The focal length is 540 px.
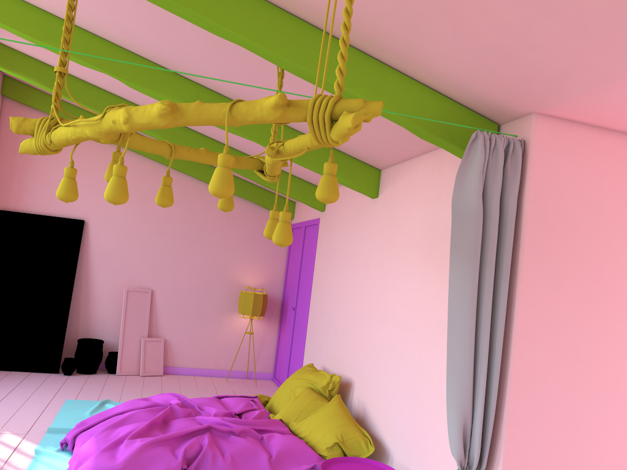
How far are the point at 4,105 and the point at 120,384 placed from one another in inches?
172

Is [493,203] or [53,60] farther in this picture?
[53,60]

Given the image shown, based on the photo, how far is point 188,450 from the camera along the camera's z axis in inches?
163

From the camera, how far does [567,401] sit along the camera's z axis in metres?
3.26

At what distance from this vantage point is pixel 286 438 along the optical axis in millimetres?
4606

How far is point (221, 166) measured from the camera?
2.10 meters

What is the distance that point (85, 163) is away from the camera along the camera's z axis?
8.16 meters

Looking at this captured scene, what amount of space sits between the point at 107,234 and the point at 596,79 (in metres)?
7.18

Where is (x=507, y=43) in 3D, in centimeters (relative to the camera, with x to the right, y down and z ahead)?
(96, -98, 269)

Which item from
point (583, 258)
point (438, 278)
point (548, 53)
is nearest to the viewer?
point (548, 53)

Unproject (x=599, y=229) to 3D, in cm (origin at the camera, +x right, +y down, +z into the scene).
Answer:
(176, -7, 335)

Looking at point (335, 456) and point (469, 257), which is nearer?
point (469, 257)

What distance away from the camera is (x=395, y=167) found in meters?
5.14

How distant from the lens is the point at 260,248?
8.86 metres

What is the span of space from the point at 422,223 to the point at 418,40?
1808 millimetres

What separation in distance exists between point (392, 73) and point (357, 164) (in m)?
2.08

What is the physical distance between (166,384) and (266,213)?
306 centimetres

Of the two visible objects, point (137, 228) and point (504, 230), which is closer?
point (504, 230)

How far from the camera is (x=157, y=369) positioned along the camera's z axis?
8205 millimetres

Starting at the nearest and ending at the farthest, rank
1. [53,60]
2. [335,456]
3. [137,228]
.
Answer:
[335,456] < [53,60] < [137,228]

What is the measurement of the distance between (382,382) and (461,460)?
1621 millimetres

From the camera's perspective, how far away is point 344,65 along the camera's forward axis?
7.02 feet

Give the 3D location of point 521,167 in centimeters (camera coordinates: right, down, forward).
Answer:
(126, -45, 330)
